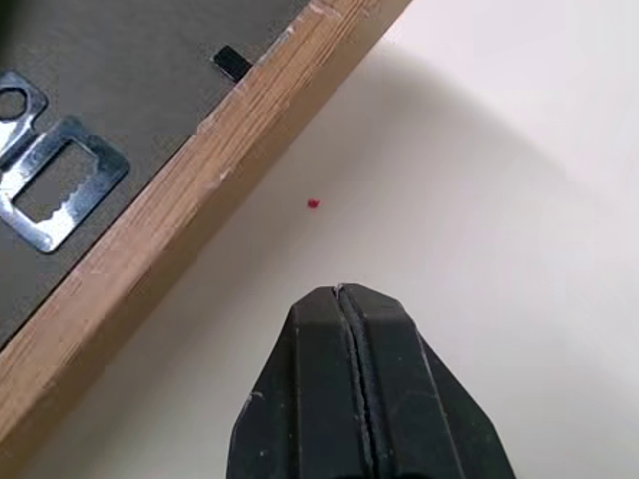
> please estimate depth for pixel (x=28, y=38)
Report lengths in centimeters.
10.3 centimetres
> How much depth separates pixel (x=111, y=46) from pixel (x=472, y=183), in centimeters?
2.7 centimetres
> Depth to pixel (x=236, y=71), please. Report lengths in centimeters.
10.4 centimetres
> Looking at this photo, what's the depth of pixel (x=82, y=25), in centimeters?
10.6 centimetres
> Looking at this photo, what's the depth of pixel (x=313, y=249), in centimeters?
12.2 centimetres
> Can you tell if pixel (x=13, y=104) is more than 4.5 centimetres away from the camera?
yes
